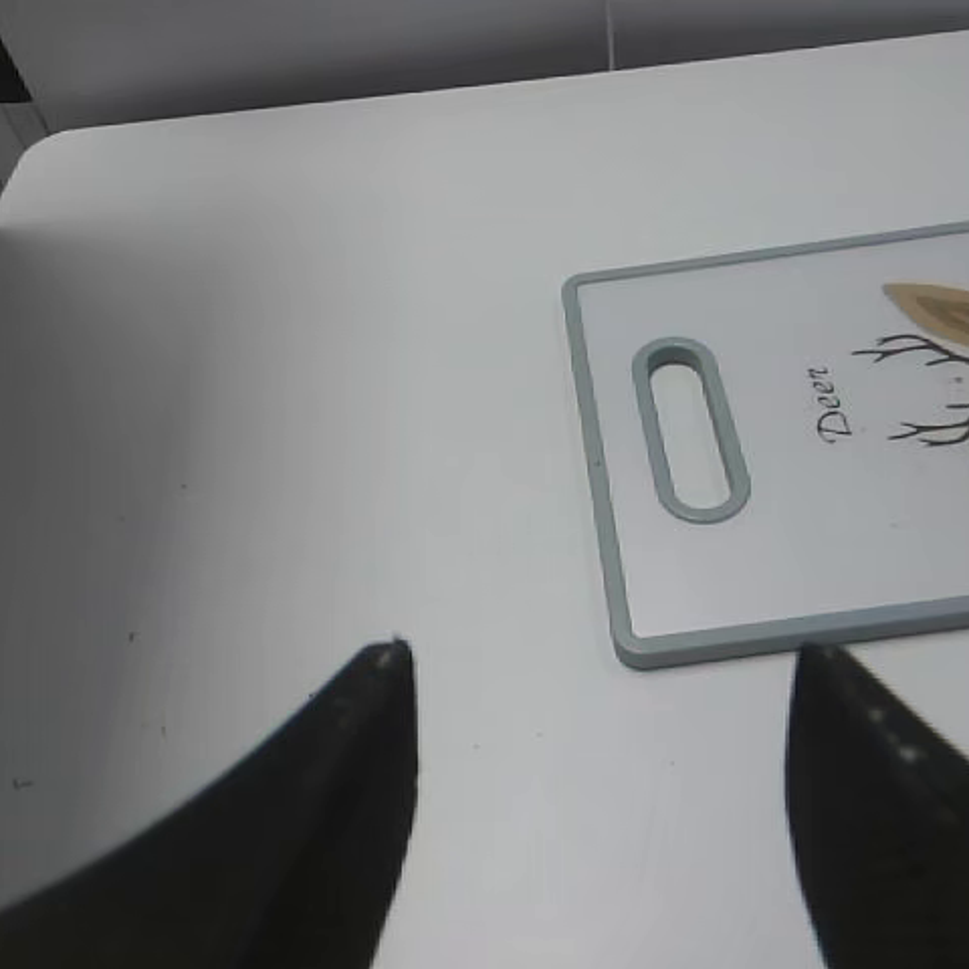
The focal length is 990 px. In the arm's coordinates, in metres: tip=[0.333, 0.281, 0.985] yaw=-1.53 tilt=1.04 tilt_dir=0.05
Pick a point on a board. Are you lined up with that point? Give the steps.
Board: pixel (782, 546)
Going straight down, the gripper lands: below the image
Error right in the image ≈ 0.073 m
Error up in the image ≈ 0.176 m
Image right, in the arm's axes = (cos(yaw), sin(yaw)) = (cos(-1.53), sin(-1.53)) = (0.041, -0.999)
Image up, in the arm's axes = (-sin(yaw), cos(yaw)) = (0.999, 0.041)
Move = error right · image right + error up · image up = 0.073 · (0.041, -0.999) + 0.176 · (0.999, 0.041) = (0.179, -0.066) m
Target = tip + move = (0.333, 0.281) + (0.179, -0.066) = (0.512, 0.215) m
Distance to move = √(0.179² + (-0.066)²) = 0.191 m
Lined up (within 0.02 m)? 0.191 ≥ 0.02, so no
